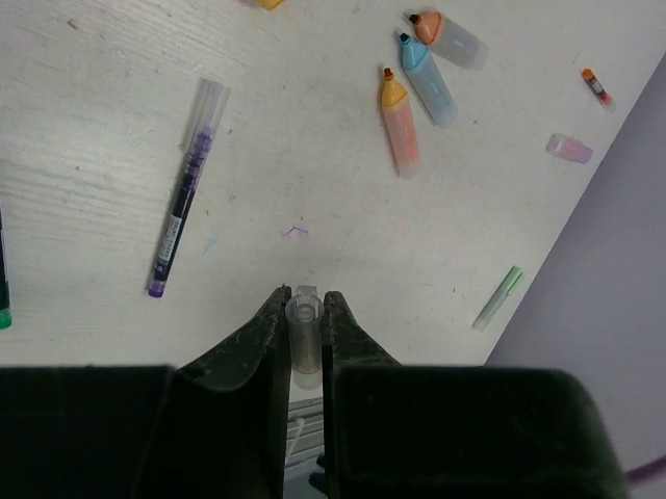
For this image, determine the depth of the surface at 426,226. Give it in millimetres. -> around 442 millimetres
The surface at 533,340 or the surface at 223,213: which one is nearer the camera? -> the surface at 223,213
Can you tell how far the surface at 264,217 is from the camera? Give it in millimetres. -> around 304 millimetres
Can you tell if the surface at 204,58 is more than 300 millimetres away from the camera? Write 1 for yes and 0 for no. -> 0
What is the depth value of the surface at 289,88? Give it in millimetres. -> around 267 millimetres
